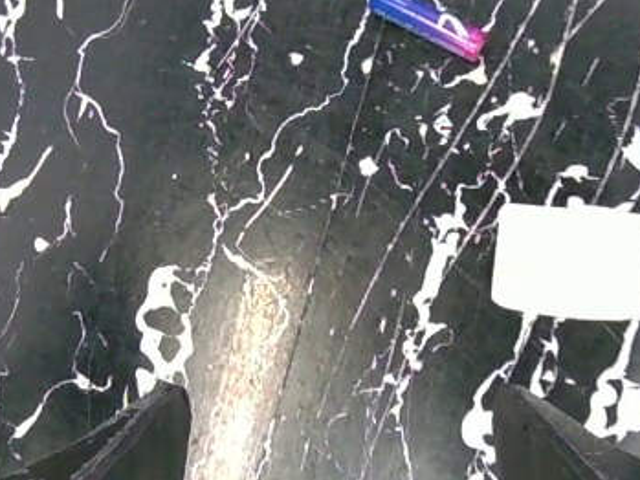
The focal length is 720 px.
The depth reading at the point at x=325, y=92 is 0.268 meters.
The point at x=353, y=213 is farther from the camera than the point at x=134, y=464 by 0.152 meters.
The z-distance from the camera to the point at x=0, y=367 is 0.295 meters.
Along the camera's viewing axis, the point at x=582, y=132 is 0.243 meters out.
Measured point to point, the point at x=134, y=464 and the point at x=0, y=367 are 0.213 meters apart.
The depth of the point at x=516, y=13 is 0.253 meters.
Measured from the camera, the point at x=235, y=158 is 0.275 meters away.
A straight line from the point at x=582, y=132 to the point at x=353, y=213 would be 0.083 meters long.
